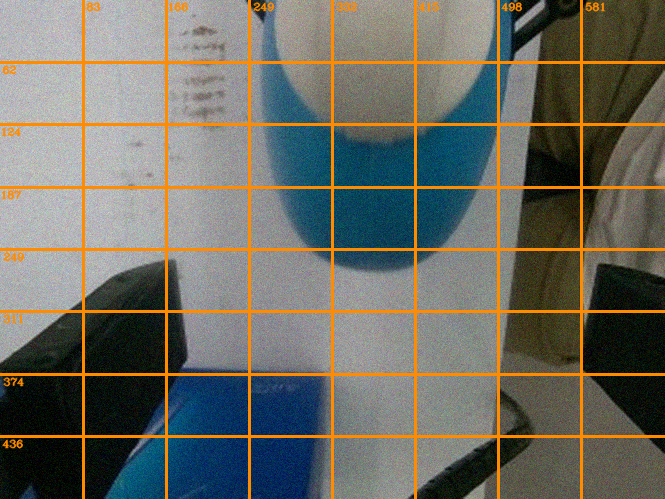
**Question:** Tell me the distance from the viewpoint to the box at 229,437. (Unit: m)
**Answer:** 0.277 m

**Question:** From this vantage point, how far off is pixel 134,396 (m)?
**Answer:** 0.078 m

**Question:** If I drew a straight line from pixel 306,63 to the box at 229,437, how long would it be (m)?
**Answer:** 0.260 m

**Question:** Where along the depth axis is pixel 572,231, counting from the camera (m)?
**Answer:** 0.454 m

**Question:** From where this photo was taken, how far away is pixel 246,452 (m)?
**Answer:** 0.262 m

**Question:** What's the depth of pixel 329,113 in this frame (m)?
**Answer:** 0.071 m

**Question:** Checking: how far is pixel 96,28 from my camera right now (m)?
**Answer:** 0.325 m

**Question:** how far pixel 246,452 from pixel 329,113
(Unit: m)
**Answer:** 0.241 m

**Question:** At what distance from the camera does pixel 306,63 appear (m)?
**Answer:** 0.069 m

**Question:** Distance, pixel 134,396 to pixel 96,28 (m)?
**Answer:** 0.338 m

